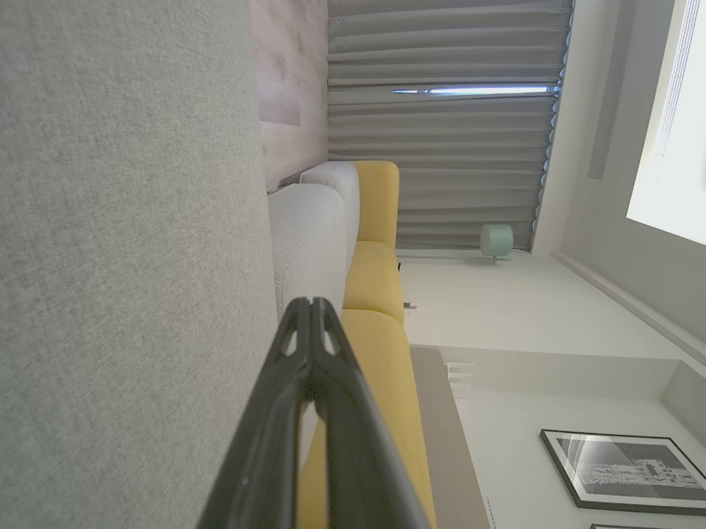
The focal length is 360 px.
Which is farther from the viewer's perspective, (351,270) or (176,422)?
(351,270)

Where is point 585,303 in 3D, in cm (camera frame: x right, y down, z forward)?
(162.2, 27.5, 268.0)

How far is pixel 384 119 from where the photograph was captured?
11.543 feet

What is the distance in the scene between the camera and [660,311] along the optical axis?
2474 millimetres

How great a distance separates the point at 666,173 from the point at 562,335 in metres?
1.493

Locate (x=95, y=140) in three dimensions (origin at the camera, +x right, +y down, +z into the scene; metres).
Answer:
(-0.098, -0.048, 0.126)

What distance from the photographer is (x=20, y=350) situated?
0.319ft

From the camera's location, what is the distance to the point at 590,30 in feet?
10.368

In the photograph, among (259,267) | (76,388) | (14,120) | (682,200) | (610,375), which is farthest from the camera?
(682,200)

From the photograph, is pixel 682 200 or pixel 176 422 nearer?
pixel 176 422

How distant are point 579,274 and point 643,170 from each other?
909mm

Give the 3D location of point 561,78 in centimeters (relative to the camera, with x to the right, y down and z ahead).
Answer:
(177.4, -159.6, 330.4)

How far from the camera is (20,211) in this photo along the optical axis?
97 millimetres

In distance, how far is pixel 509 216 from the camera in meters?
3.749

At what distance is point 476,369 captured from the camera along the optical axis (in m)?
2.074

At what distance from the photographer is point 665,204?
2714 millimetres

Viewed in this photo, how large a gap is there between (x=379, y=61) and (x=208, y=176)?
11.952ft

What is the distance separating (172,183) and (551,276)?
345.4 centimetres

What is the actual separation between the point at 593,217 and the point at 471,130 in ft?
4.219

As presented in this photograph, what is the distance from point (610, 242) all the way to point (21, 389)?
3615 millimetres

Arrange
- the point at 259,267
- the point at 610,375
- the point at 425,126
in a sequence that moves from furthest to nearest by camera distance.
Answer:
the point at 425,126 → the point at 610,375 → the point at 259,267

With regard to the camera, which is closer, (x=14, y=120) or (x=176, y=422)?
(x=14, y=120)

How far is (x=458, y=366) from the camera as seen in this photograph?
6.781ft
